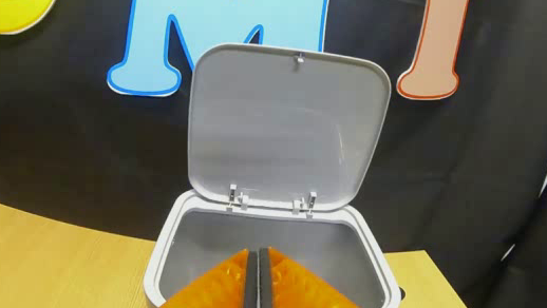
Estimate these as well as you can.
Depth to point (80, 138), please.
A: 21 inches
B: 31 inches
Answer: A
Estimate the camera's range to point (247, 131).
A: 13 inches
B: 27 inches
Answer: A
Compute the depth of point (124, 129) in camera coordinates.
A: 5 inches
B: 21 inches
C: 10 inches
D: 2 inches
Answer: B
